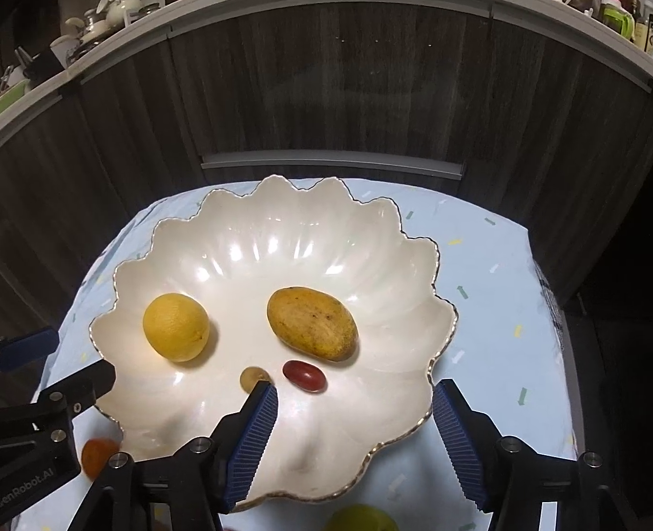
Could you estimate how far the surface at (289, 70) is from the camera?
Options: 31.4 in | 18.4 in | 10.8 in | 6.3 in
18.4 in
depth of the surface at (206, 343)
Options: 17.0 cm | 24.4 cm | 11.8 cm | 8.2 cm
24.4 cm
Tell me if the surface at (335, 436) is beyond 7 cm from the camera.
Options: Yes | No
Yes
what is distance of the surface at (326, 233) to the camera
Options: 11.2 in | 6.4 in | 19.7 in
11.2 in
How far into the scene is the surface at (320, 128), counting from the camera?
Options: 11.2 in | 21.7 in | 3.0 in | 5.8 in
21.7 in
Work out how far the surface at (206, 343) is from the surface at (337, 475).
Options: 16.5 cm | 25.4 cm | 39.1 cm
16.5 cm
